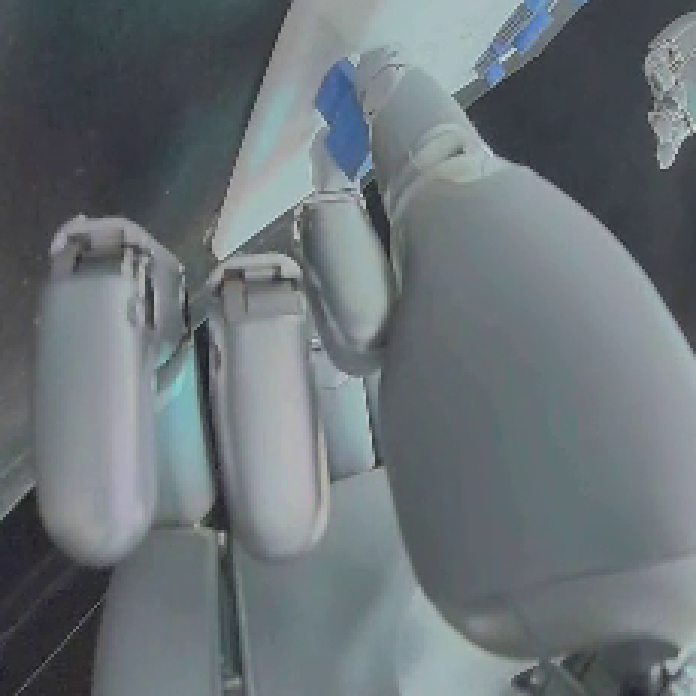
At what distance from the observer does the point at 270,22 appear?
8.4 centimetres

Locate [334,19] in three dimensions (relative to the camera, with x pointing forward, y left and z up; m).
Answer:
(0.085, 0.006, 0.062)

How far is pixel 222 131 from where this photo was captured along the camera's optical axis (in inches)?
4.35

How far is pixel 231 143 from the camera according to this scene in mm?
120

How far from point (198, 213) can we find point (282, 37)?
0.067 meters

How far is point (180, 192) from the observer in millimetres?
119

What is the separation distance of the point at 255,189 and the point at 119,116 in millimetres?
79

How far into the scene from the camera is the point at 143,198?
107 millimetres

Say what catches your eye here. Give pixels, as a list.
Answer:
- small blue block (346,119)

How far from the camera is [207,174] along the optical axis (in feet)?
0.404

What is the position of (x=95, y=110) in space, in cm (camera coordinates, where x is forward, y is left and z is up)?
(6.8, 5.2, 3.3)

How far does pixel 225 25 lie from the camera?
2.95 inches

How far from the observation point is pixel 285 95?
107 millimetres
